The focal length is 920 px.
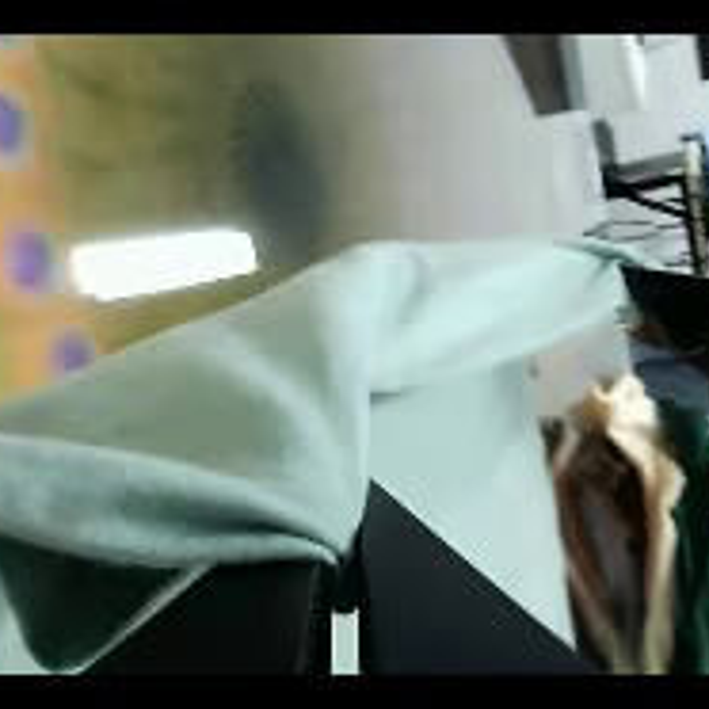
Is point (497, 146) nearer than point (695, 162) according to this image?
Yes

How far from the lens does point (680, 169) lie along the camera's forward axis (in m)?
2.62

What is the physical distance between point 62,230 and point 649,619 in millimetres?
858

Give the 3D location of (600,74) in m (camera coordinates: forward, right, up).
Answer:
(2.491, 0.663, 0.757)

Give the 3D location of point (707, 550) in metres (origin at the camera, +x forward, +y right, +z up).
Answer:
(0.942, 0.362, -0.202)

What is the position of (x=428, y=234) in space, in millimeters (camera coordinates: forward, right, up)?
(587, 47, 77)

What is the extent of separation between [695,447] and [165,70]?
0.77 m

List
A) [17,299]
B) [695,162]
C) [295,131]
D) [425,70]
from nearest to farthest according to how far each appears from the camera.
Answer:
1. [17,299]
2. [295,131]
3. [425,70]
4. [695,162]

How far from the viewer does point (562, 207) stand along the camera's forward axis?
0.94 m

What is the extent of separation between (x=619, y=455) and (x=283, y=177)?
64.0cm

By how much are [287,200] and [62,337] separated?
0.549ft

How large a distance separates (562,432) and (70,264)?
0.75m

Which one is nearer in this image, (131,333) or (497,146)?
(131,333)

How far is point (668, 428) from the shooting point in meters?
0.99

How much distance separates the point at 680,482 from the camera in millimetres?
931

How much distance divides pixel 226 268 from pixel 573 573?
2.423ft

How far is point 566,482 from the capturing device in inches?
37.39

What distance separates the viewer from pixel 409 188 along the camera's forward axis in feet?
1.86

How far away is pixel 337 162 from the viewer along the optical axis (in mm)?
476

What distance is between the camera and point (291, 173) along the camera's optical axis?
1.410 feet

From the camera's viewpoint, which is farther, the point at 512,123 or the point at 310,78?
the point at 512,123

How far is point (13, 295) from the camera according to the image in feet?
0.88

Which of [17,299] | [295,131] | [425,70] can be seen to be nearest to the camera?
[17,299]
